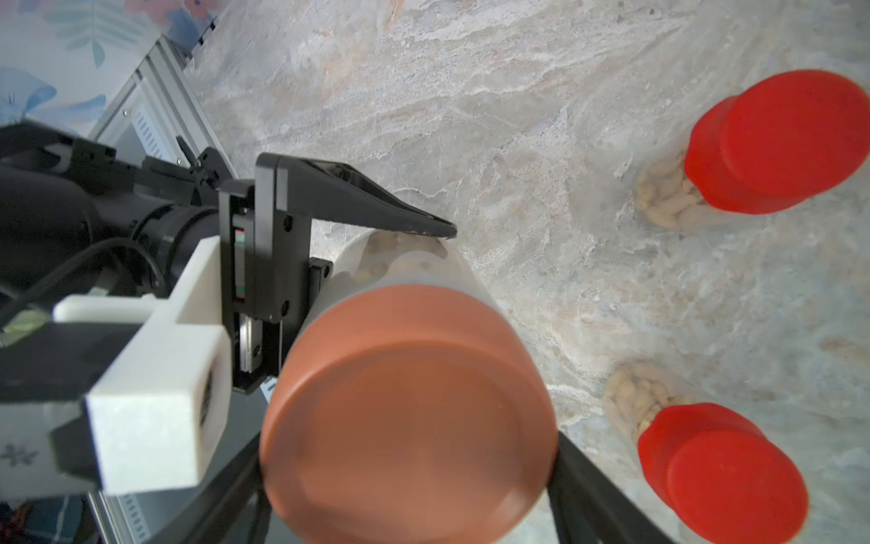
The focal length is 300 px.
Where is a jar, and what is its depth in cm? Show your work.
Location: (732, 486)
Edge pixels: (661, 498), (741, 416)
Apparent size = √((741 - 661)² + (498 - 416)²) = 115 px
True size ≈ 6.7 cm
Distance from the camera = focal length × true size / apparent size = 300 × 6.7 / 115 = 17.5 cm
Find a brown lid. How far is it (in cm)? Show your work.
Location: (409, 437)
Edge pixels: (266, 414), (553, 414)
Apparent size = 553 - 266 = 287 px
True size ≈ 7.0 cm
Distance from the camera = focal length × true size / apparent size = 300 × 7.0 / 287 = 7.3 cm
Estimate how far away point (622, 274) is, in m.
0.303
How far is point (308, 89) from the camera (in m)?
0.413
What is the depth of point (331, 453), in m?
0.077
